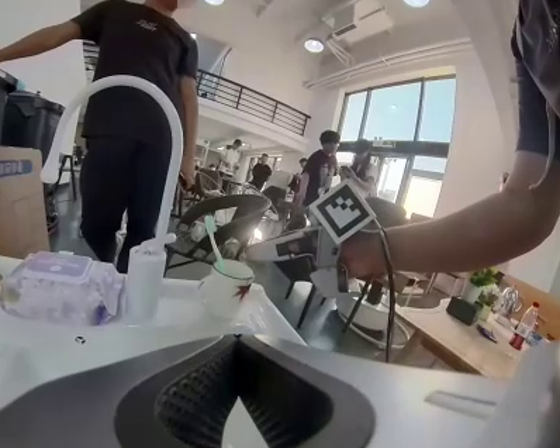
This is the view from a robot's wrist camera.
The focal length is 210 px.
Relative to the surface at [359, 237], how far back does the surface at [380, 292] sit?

~106.7 cm

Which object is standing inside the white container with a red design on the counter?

A toothbrush

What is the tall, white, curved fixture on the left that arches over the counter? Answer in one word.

Faucet

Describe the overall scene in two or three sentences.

A person's arm reaches in from the right, with a hand-held gripper bearing a square black-and-white marker near a white sink counter. Behind it is a bright, high-ceilinged room with large windows, a railed upper level, chairs and several people. A wooden table with a plant and bottles stands on the right.

